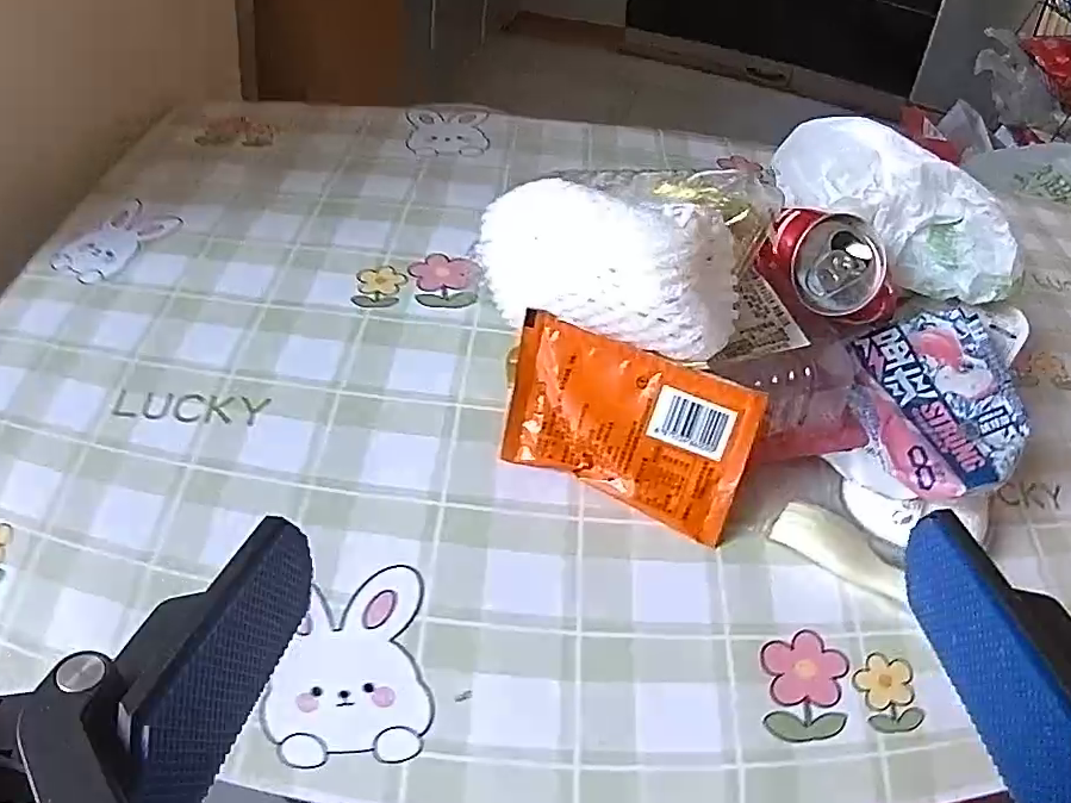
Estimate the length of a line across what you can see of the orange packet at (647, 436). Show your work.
True size ≈ 11.8 cm
Edges: (513, 387), (746, 473)
Size in pixels = √((746 − 513)² + (473 − 387)²) = 248 px
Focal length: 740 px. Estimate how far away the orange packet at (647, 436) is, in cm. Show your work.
Distance = focal length × true size / size in pixels = 740 × 11.8 / 248 = 35.2 cm
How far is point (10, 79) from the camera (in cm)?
40.4
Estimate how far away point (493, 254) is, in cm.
35.2
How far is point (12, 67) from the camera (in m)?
0.40
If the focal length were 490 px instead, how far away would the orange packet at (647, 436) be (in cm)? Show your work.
Distance = focal length × true size / size in pixels = 490 × 11.8 / 248 = 23.3 cm
